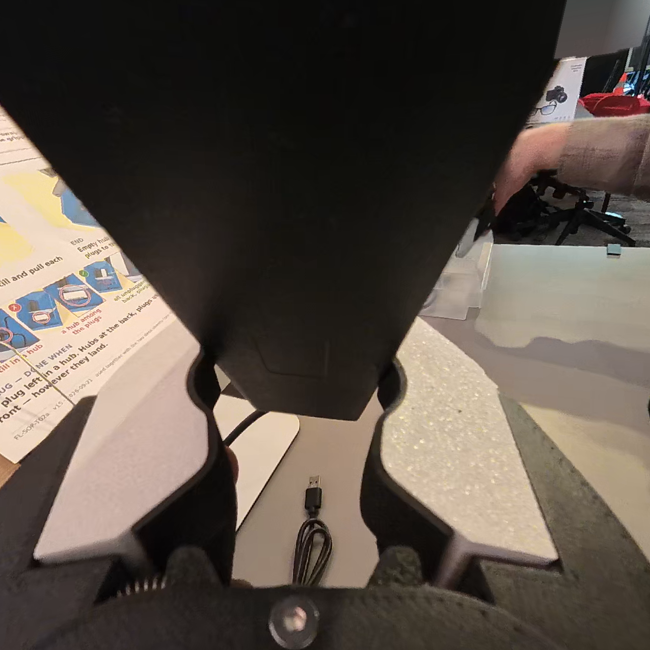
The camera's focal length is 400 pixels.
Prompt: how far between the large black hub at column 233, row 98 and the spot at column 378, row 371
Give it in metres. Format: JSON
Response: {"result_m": 0.072}

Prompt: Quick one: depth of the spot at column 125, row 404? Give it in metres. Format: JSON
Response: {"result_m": 0.083}

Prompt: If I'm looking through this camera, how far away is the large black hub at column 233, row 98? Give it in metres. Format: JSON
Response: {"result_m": 0.041}

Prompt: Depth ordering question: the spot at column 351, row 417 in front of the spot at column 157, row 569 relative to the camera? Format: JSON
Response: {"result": false}

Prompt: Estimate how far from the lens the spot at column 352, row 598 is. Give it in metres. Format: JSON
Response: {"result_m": 0.050}

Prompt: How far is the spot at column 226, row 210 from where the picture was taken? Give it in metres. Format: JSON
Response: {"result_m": 0.054}

